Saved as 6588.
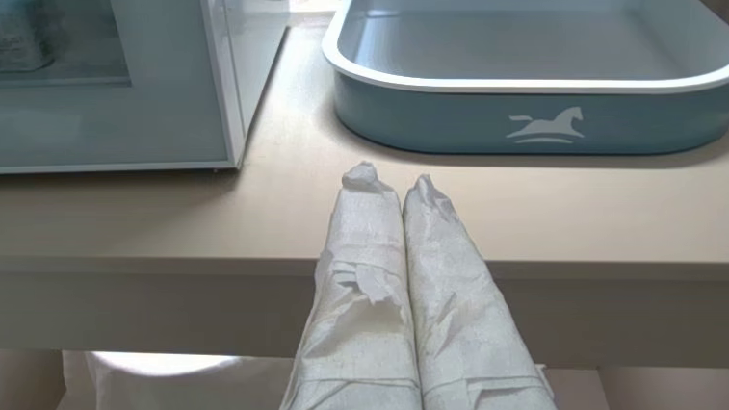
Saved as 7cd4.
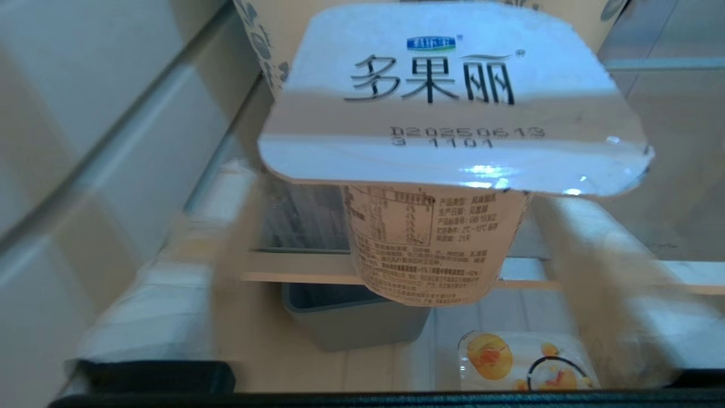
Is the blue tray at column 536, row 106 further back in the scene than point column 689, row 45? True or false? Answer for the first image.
False
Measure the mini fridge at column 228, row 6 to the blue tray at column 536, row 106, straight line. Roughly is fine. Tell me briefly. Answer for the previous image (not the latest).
Around 24 centimeters.
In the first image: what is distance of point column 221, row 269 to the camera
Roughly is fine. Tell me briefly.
That's 41 centimeters.
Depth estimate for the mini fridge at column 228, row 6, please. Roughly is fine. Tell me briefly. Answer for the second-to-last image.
Approximately 45 centimeters.
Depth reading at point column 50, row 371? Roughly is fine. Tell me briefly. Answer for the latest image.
Roughly 10 centimeters from the viewpoint.
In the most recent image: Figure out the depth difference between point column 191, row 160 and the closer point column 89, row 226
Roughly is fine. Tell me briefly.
About 4 centimeters further away.
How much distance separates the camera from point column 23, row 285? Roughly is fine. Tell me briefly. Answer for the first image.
43 centimeters from the camera.
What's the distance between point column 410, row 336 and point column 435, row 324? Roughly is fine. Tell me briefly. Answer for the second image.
Close to 2 centimeters.
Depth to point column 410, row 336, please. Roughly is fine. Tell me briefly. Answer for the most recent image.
24 centimeters or so.
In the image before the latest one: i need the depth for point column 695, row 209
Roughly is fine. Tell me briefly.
Around 44 centimeters.
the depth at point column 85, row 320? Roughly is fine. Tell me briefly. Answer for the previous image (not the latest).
Somewhere near 45 centimeters.
